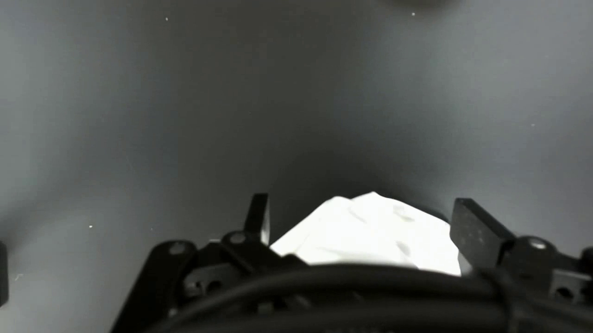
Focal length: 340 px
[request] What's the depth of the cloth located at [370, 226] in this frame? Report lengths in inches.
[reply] The camera is 8.8 in from the cloth located at [370, 226].
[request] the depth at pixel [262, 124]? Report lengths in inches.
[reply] The depth is 8.9 in.
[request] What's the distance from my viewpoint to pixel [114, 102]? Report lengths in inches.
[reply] Looks like 9.5 in.
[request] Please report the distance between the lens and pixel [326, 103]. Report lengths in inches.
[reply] I'd say 8.4 in.
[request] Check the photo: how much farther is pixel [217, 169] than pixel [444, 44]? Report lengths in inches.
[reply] Around 1.8 in deeper.
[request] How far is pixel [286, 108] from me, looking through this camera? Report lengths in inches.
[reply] Roughly 8.7 in.
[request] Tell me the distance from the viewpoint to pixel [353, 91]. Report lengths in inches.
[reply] Close to 8.3 in.
